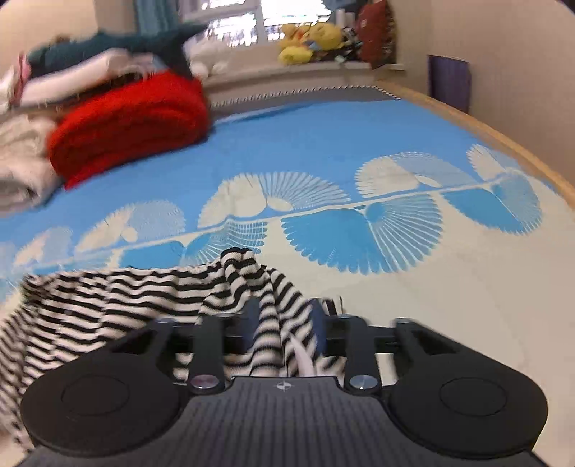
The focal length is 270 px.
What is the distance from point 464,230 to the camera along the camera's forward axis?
0.359 metres

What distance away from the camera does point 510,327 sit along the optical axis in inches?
9.01

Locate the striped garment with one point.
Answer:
[107, 298]

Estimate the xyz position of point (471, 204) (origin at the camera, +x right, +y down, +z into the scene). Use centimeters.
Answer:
(33.7, -6.9, 40.1)

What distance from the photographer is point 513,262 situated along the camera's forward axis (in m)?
0.297

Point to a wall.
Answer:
(503, 72)

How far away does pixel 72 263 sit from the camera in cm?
40.8

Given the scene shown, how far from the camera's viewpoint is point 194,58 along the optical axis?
1031 millimetres

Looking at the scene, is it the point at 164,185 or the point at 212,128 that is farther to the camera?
the point at 212,128

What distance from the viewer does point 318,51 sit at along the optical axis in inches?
44.52

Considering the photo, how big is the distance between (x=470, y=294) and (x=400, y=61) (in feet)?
4.486

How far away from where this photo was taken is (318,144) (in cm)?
63.8

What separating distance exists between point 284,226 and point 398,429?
1.240 ft

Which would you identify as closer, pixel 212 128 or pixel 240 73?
pixel 212 128

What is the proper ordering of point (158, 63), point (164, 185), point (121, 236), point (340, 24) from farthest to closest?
point (340, 24)
point (158, 63)
point (164, 185)
point (121, 236)

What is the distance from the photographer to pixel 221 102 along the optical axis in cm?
113.8

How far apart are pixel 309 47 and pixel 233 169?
3.298 feet

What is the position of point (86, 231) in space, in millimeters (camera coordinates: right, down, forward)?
(-455, -27, 491)

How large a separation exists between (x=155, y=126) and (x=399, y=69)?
1.229m
